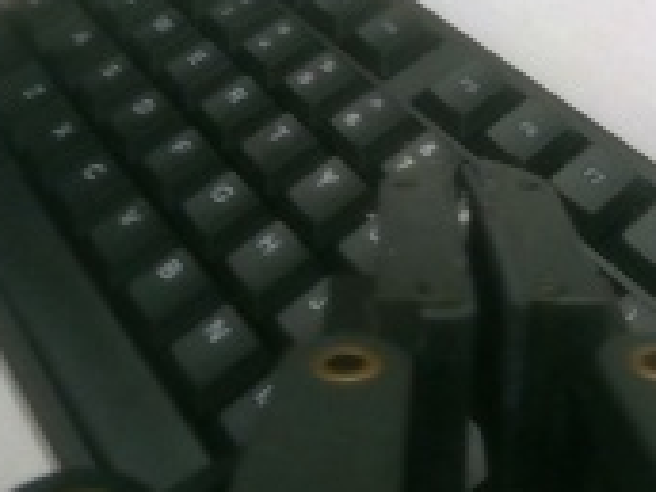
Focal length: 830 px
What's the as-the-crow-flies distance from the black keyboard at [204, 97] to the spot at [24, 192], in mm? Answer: ~47 millimeters.
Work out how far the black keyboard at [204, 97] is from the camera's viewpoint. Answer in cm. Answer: ~20.5 centimeters.
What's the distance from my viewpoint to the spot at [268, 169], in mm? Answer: ~185 millimeters.
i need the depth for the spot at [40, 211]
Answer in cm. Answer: ~19.5 centimeters.
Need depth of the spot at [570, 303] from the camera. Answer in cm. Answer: ~7.4 centimeters.
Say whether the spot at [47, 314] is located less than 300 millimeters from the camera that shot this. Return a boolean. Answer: True
